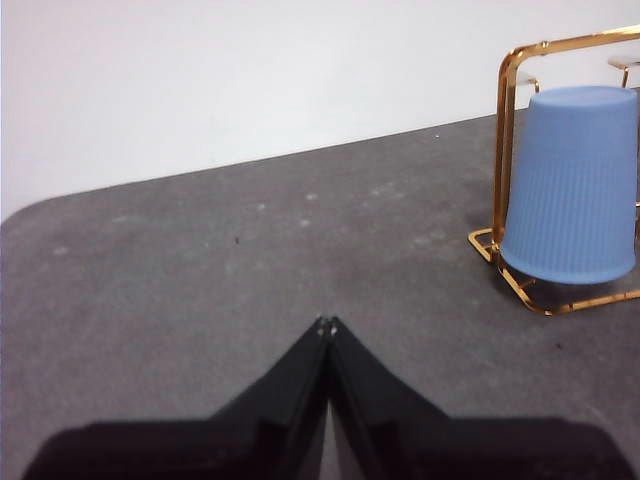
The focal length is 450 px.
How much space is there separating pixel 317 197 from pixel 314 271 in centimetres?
16.9

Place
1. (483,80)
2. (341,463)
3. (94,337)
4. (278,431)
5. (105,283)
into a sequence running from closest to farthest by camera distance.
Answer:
(278,431) < (341,463) < (94,337) < (105,283) < (483,80)

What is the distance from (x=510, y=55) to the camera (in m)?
0.298

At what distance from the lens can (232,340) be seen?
346mm

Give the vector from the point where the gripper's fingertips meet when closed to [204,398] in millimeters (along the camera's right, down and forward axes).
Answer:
(-80, 77, 166)

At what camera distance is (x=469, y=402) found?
26.8 cm

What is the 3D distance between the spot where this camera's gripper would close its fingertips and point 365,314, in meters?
0.223

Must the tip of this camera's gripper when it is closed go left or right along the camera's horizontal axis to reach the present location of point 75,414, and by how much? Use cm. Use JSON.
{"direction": "left", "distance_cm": 16.7}

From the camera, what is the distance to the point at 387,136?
0.731m

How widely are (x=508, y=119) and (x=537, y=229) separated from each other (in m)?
0.083

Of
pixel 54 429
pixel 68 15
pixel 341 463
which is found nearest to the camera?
pixel 341 463

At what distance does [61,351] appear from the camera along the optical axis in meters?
0.363

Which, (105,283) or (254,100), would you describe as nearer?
(105,283)

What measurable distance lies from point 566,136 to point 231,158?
1.839 feet

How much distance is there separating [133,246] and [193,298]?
0.155m

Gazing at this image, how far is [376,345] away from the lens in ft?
1.049

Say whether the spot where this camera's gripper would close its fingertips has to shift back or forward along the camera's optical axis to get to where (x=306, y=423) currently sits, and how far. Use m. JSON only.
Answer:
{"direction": "back", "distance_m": 0.041}

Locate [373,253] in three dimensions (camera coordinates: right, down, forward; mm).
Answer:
(44, 12, 429)

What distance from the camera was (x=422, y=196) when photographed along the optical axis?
20.62 inches

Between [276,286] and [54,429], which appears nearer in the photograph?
[54,429]

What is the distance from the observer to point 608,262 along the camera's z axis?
27.5cm

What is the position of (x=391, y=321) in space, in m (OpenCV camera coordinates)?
(0.048, 0.061, 0.340)

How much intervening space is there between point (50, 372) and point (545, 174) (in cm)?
37.1

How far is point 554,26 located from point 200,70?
55.0cm

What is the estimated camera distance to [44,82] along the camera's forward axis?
0.641m

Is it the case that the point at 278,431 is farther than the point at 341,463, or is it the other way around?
the point at 341,463

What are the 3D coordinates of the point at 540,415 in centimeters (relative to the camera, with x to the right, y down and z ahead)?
(11.9, 9.7, 25.4)
